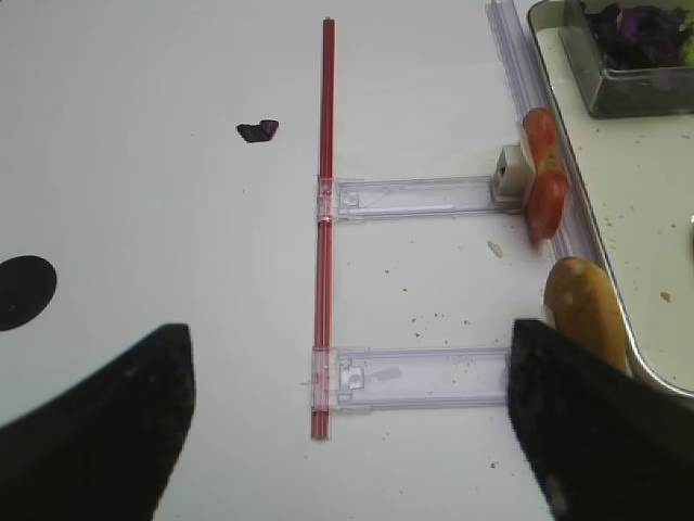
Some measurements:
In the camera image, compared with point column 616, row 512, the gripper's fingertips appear higher.
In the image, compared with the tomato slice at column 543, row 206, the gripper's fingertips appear lower.
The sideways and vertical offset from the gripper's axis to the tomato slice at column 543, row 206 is 12.7cm to the right and 3.8cm down.
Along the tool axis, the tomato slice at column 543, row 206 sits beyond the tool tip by 22.3cm.
